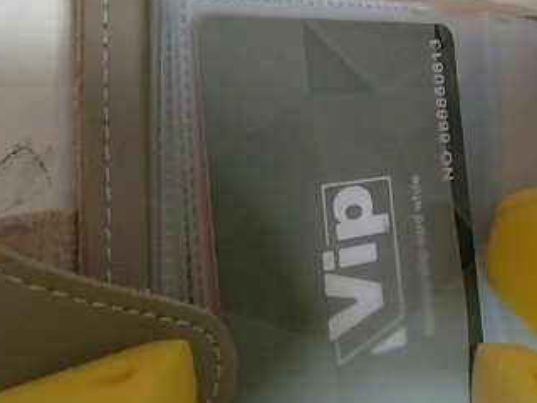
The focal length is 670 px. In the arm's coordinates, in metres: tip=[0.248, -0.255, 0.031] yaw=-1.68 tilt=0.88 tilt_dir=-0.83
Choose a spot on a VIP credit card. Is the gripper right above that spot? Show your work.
VIP credit card: at (339, 198)
Going straight down, the gripper lands at: (284, 361)
Error right in the picture ~ 0.010 m
Error up in the picture ~ 0.025 m
Picture right, in the arm's axes = (cos(yaw), sin(yaw)) = (cos(-1.68), sin(-1.68)) = (-0.109, -0.994)
Picture up, in the arm's axes = (-sin(yaw), cos(yaw)) = (0.994, -0.109)
Move = error right * picture right + error up * picture up = 0.010 * (-0.109, -0.994) + 0.025 * (0.994, -0.109) = (0.024, -0.013) m
Goal = tip + move = (0.248, -0.255) + (0.024, -0.013) = (0.272, -0.268) m
Length of the move = sqrt(0.024**2 + (-0.013)**2) = 0.027 m
Lined up (within 0.02 m)? 0.027 >= 0.02, so no
